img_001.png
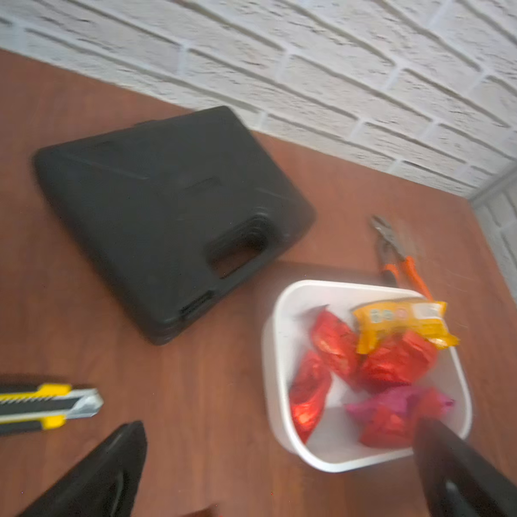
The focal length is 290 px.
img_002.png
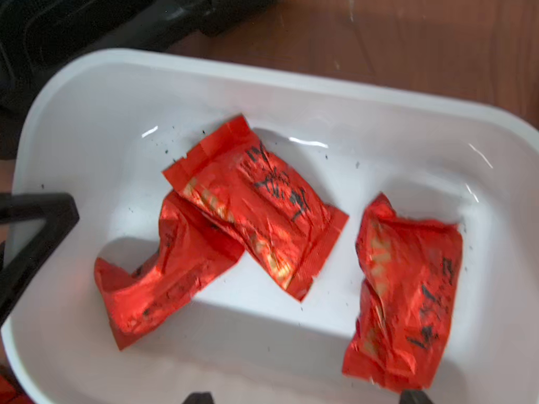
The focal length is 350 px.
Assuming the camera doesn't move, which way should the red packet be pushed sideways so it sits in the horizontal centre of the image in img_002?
Left.
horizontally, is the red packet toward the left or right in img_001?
Right.
